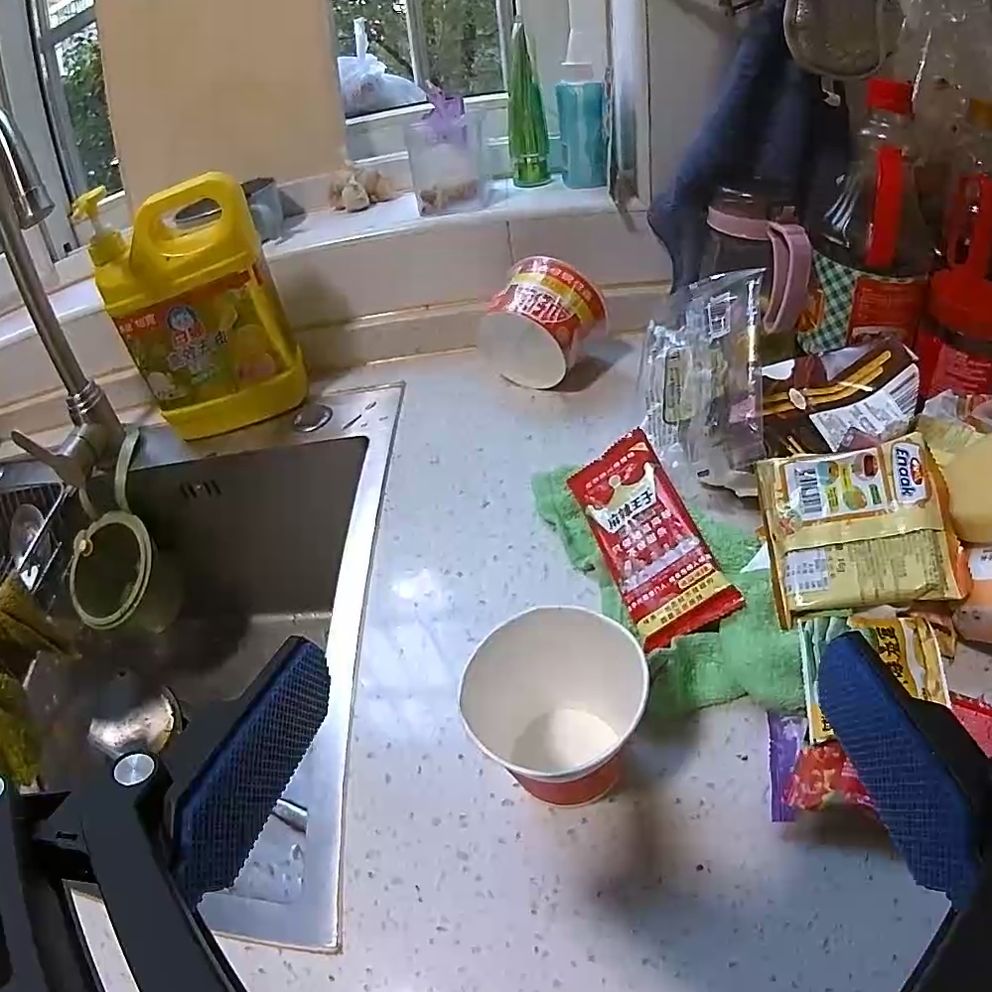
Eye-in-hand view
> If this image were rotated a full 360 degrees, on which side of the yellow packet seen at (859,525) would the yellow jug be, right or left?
left
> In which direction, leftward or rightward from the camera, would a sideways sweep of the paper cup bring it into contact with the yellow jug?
leftward
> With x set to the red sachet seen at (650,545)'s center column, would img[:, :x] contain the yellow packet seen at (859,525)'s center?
no
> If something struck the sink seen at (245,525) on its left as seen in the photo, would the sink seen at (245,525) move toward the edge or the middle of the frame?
the middle
